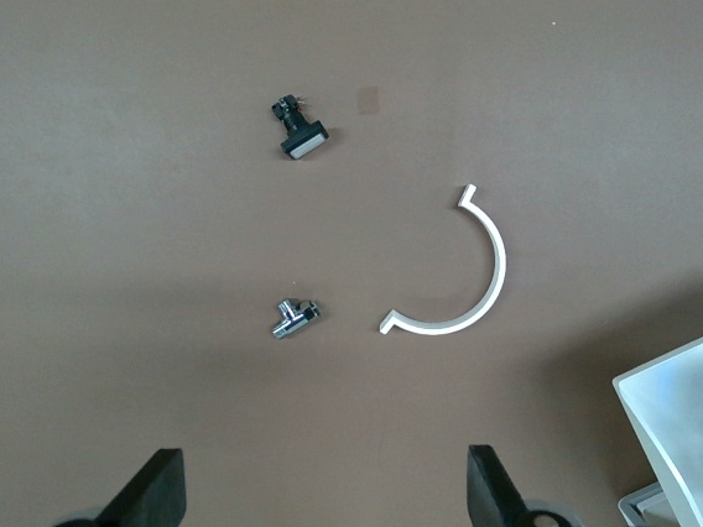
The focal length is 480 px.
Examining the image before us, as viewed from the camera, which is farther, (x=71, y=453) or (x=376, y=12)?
(x=71, y=453)

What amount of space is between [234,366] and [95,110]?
13.37 inches

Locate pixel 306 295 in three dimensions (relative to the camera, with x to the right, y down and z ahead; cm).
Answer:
(-5.3, 3.7, 56.7)

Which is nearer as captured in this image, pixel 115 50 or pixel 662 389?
pixel 662 389

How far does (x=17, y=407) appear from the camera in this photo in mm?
609

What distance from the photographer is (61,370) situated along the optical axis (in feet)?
1.968

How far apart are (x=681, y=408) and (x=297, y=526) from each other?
1.508ft

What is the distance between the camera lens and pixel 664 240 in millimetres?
531

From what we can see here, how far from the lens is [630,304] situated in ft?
1.777

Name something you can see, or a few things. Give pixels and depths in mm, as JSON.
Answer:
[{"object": "table", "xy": [324, 520], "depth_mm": 599}]

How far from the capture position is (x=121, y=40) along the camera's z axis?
54.8 cm

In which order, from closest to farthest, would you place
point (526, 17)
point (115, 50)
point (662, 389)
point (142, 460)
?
point (662, 389) < point (526, 17) < point (115, 50) < point (142, 460)

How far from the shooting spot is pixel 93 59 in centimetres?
55.3

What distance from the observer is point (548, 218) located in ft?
1.762

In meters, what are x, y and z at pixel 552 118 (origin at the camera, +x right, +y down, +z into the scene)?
(0.221, -0.160, 0.525)

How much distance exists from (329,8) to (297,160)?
16.7 cm

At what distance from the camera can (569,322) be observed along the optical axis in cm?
54.9

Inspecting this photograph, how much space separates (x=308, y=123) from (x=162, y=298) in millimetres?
271
